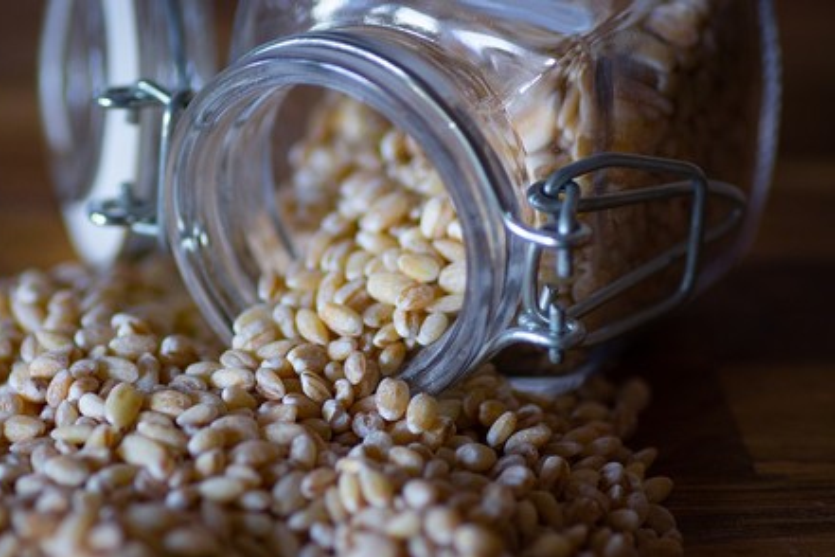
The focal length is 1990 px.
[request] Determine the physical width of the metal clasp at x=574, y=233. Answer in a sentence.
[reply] For the metal clasp at x=574, y=233, the width is 0.030 m.
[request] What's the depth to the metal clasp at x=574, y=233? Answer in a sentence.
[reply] The metal clasp at x=574, y=233 lies at roughly 0.330 m from the camera.
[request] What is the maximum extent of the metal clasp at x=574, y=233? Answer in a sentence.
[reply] Taking its longest dimension, the metal clasp at x=574, y=233 measures about 0.046 m.
